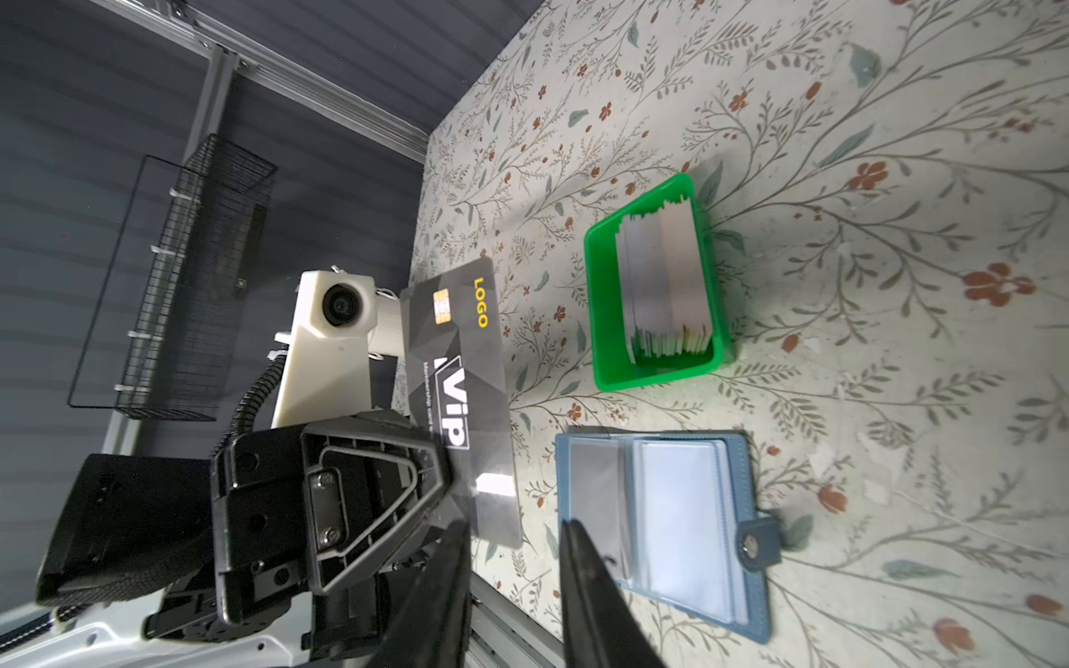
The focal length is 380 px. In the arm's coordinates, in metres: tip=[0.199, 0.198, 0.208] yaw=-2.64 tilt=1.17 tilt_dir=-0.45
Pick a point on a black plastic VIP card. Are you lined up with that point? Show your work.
Black plastic VIP card: at (454, 363)
Going straight down, the gripper lands at: (803, 509)
Gap right in the picture ≈ -0.027 m
Gap up in the picture ≈ 0.049 m
Picture right, in the arm's axes = (cos(yaw), sin(yaw)) = (cos(-2.64), sin(-2.64)) = (-0.877, -0.481)
Picture up, in the arm's axes = (-sin(yaw), cos(yaw)) = (0.481, -0.877)
Move = gap right * picture right + gap up * picture up = -0.027 * (-0.877, -0.481) + 0.049 * (0.481, -0.877) = (0.047, -0.030) m
New position = tip + move = (0.199, 0.198) + (0.047, -0.030) = (0.246, 0.168) m
Length of the move = sqrt(0.047^2 + (-0.030)^2) = 0.056 m
Lined up (within 0.02 m)? 0.056 >= 0.02, so no
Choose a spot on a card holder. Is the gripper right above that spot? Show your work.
Card holder: at (658, 492)
Going straight down, the gripper lands at: (803, 509)
Gap right in the picture ≈ -0.081 m
Gap up in the picture ≈ 0.007 m
Picture right, in the arm's axes = (cos(yaw), sin(yaw)) = (cos(-2.64), sin(-2.64)) = (-0.877, -0.481)
Picture up, in the arm's axes = (-sin(yaw), cos(yaw)) = (0.481, -0.877)
Move = gap right * picture right + gap up * picture up = -0.081 * (-0.877, -0.481) + 0.007 * (0.481, -0.877) = (0.074, 0.033) m
New position = tip + move = (0.199, 0.198) + (0.074, 0.033) = (0.273, 0.231) m
Length of the move = sqrt(0.074^2 + 0.033^2) = 0.081 m
Lined up (within 0.02 m)? 0.081 >= 0.02, so no
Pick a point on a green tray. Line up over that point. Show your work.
Green tray: at (618, 374)
Going straight down, the gripper lands at: (803, 509)
Gap right in the picture ≈ -0.088 m
Gap up in the picture ≈ 0.085 m
Picture right, in the arm's axes = (cos(yaw), sin(yaw)) = (cos(-2.64), sin(-2.64)) = (-0.877, -0.481)
Picture up, in the arm's axes = (-sin(yaw), cos(yaw)) = (0.481, -0.877)
Move = gap right * picture right + gap up * picture up = -0.088 * (-0.877, -0.481) + 0.085 * (0.481, -0.877) = (0.118, -0.032) m
New position = tip + move = (0.199, 0.198) + (0.118, -0.032) = (0.317, 0.166) m
Length of the move = sqrt(0.118^2 + (-0.032)^2) = 0.122 m
Already lined up (within 0.02 m)? 0.122 >= 0.02, so no
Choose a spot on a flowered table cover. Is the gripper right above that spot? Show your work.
Flowered table cover: at (863, 128)
Going straight down, the gripper lands at: (803, 509)
Gap right in the picture ≈ 0.079 m
Gap up in the picture ≈ 0.187 m
Picture right, in the arm's axes = (cos(yaw), sin(yaw)) = (cos(-2.64), sin(-2.64)) = (-0.877, -0.481)
Picture up, in the arm's axes = (-sin(yaw), cos(yaw)) = (0.481, -0.877)
Move = gap right * picture right + gap up * picture up = 0.079 * (-0.877, -0.481) + 0.187 * (0.481, -0.877) = (0.021, -0.202) m
New position = tip + move = (0.199, 0.198) + (0.021, -0.202) = (0.220, -0.004) m
Length of the move = sqrt(0.021^2 + (-0.202)^2) = 0.203 m
Lined up (within 0.02 m)? 0.203 >= 0.02, so no
